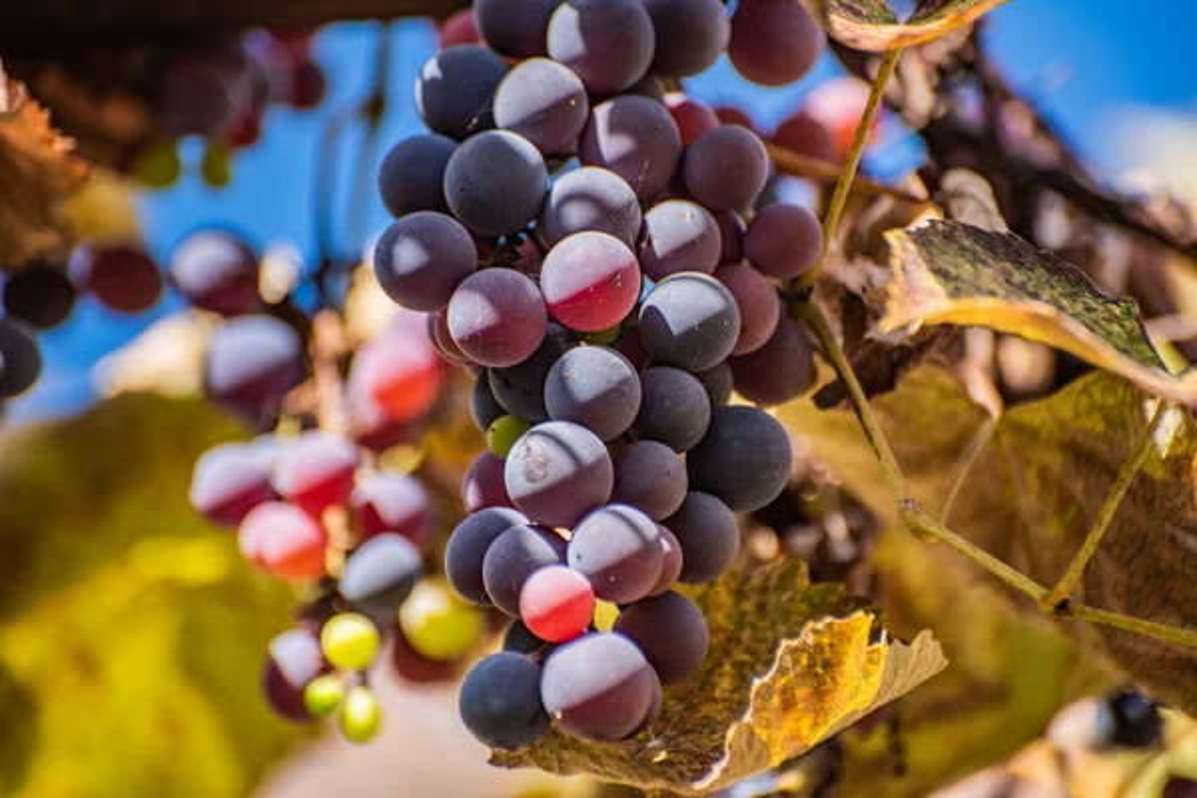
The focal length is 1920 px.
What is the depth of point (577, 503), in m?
0.262
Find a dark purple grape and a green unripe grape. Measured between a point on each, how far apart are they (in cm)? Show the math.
Dark purple grape: pixel (597, 687), depth: about 25.4 cm
Green unripe grape: pixel (439, 623), depth: about 34.0 cm
Offset in the image plane: about 2.8 cm
Depth offset = 34.0 - 25.4 = 8.6 cm
Total distance = sqrt(offset in the image plane^2 + depth offset^2) = sqrt(2.8^2 + 8.6^2) = 9.0 cm
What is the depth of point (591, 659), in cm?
25.6
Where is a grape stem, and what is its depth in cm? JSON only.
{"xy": [850, 166], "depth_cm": 29.4}
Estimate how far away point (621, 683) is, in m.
0.255
